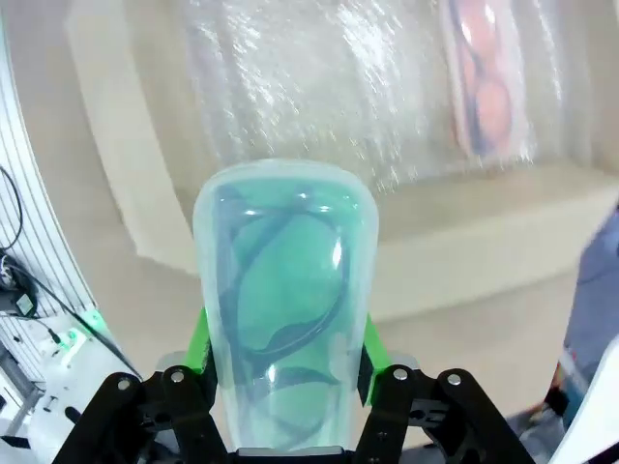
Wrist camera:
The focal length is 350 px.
By my estimate, the pink case at (485, 87) is 24.7 cm from the camera.
The distance between the lens and the bubble wrap at (290, 76) is 26.4 cm.
The actual distance between the spot at (177, 97) and the pink case at (485, 87) is close to 24.1 cm.
The spot at (397, 18) has a depth from the camera of 24.4 cm.
Seen from the camera, the mint case at (280, 291) lies at a depth of 11.1 cm.
Comparing how far the spot at (436, 161) and the spot at (177, 97) are from the camera, the nearer is the spot at (177, 97).
Looking at the spot at (585, 278) and the spot at (454, 262), the camera sits closer to the spot at (454, 262).
In this image, the depth of the spot at (124, 157) is roughly 23.0 cm.
